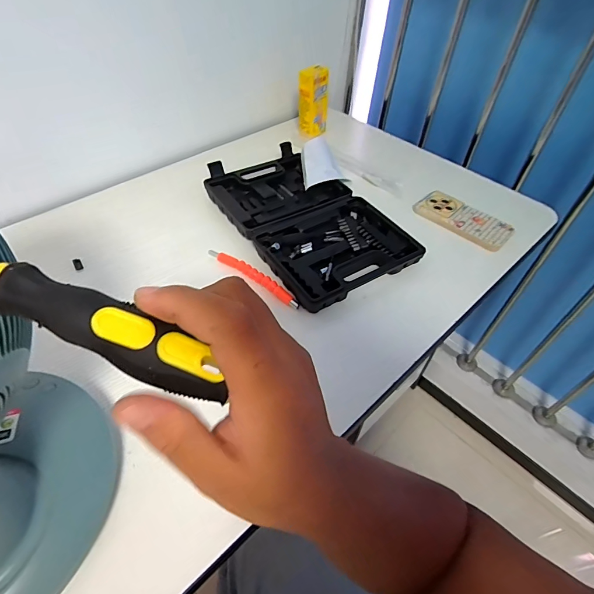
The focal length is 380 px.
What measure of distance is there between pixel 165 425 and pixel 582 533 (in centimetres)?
143.7

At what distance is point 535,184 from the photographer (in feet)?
3.054

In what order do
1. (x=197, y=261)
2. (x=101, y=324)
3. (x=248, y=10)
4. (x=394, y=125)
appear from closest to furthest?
(x=101, y=324) → (x=197, y=261) → (x=248, y=10) → (x=394, y=125)

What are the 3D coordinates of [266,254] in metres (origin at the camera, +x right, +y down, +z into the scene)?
(-0.044, -0.062, 0.554)

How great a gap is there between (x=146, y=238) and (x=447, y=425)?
112.0 centimetres

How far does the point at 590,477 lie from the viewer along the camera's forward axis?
105.5 centimetres

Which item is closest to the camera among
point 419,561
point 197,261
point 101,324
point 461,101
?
point 101,324

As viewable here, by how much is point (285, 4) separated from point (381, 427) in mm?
1228

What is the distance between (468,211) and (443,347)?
2.419 feet

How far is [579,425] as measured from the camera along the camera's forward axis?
3.699ft

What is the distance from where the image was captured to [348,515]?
0.658 feet

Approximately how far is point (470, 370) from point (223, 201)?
0.986m

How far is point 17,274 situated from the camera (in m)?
0.145

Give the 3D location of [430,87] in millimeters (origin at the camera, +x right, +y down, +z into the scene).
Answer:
(324, -507, 924)

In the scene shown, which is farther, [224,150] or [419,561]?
[224,150]

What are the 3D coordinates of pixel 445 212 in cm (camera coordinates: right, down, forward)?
(25.6, -14.5, 65.9)

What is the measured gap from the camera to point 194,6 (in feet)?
2.485

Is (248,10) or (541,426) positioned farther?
(541,426)

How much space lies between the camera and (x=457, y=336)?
4.321 ft

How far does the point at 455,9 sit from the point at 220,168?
593 millimetres

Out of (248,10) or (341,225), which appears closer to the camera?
(341,225)

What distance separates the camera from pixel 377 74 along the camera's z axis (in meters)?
1.063

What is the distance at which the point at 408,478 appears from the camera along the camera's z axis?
0.308m
